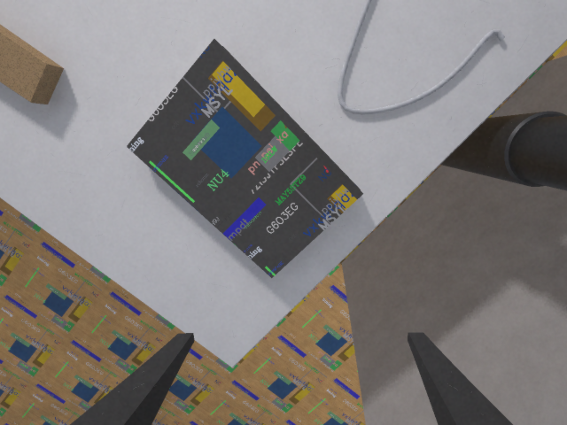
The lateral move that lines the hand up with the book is 3 inches left.
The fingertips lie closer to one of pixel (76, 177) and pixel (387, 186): pixel (387, 186).
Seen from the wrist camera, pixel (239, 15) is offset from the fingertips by 3 inches left.
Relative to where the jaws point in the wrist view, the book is 2 inches up.
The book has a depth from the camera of 14 inches.
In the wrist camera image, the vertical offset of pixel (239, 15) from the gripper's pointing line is 9 inches up.
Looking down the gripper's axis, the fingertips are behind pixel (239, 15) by 11 inches.
